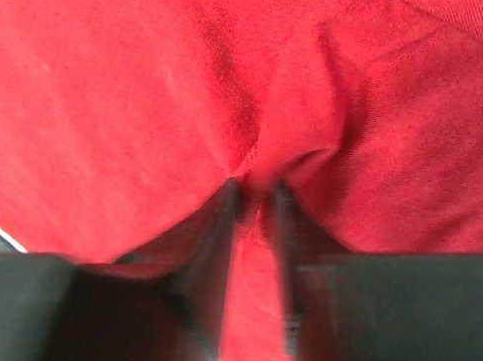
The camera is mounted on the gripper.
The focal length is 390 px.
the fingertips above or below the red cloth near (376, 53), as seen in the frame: Below.
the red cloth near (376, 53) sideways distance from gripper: 4 cm right.
